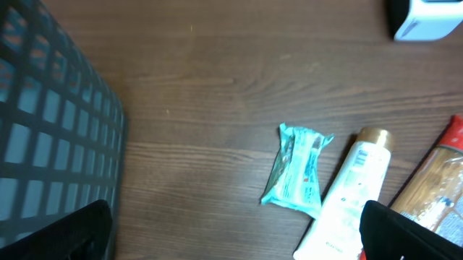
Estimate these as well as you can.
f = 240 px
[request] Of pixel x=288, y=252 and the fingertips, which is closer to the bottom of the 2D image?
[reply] pixel x=288, y=252
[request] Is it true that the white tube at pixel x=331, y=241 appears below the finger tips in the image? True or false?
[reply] true
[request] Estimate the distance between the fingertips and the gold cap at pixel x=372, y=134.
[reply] 30.1 centimeters
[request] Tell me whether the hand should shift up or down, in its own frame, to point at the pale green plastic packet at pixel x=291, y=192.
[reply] down
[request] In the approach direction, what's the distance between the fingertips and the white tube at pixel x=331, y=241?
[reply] 14.1 centimeters
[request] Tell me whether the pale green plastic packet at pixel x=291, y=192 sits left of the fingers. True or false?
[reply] false
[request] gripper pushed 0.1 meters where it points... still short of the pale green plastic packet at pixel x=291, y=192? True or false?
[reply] true
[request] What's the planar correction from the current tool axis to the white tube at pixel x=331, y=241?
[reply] 13.1 centimeters to the right, 19.4 centimeters down
